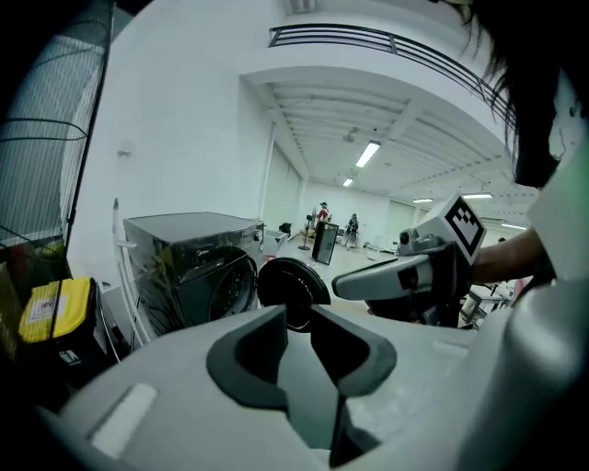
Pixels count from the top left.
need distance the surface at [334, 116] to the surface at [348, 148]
approximately 3.7 feet
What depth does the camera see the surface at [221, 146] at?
approximately 3.8 feet
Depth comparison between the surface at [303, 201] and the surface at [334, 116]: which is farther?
the surface at [303, 201]
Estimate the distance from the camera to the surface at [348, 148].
approximately 9.1 feet
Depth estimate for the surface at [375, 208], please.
approximately 17.1 feet
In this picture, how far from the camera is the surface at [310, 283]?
approximately 2.1 feet
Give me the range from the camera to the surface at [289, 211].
approximately 15.6 feet
